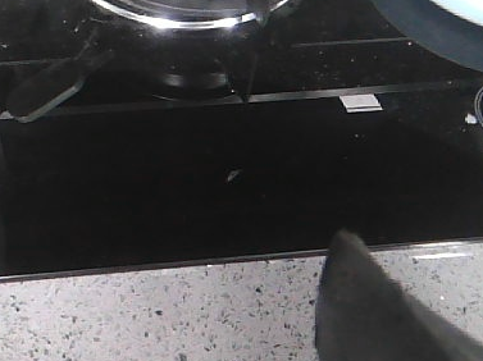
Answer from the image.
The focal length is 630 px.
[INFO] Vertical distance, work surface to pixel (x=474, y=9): 22 mm
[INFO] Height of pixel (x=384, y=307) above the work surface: 182 mm
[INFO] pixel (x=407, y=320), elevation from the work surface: 187 mm
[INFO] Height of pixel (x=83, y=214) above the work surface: 0 mm
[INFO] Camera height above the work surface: 270 mm
